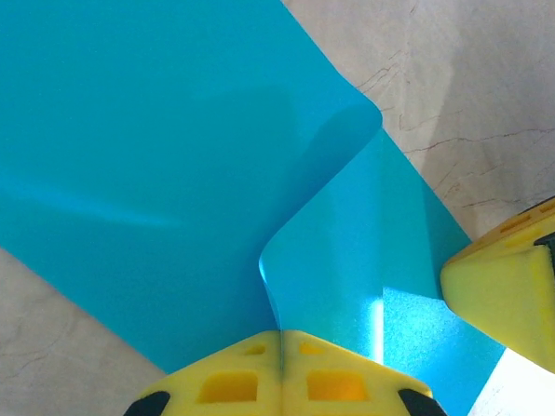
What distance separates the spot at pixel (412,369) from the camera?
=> Approx. 11.9 cm
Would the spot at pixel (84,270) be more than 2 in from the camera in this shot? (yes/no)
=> Yes
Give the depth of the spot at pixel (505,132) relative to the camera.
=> Approx. 13.7 cm
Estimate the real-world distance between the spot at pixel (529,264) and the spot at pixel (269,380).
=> Approx. 7.1 cm
